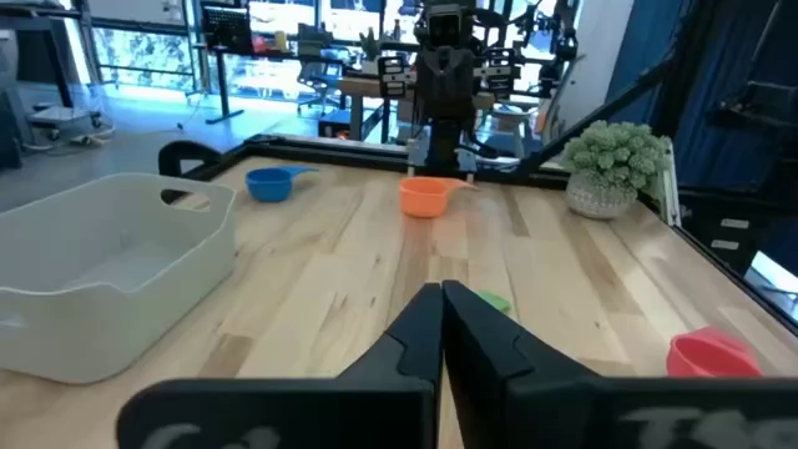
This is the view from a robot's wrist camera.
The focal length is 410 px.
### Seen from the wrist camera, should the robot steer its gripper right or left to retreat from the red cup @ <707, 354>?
left

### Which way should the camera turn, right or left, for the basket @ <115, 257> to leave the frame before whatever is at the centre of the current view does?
right

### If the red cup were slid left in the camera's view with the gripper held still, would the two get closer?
yes

